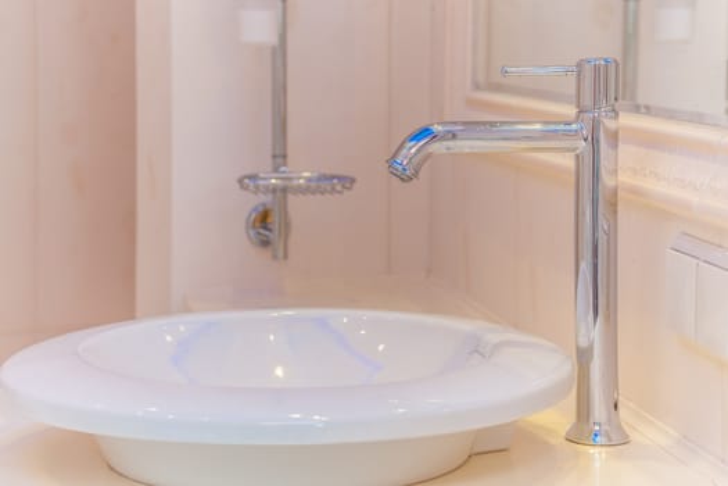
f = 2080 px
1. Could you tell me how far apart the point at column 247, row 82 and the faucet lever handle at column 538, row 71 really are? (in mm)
682 millimetres
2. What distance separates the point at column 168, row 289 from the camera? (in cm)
234.4 centimetres
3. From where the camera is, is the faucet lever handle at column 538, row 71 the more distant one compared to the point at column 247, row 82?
no
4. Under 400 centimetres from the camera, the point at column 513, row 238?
yes
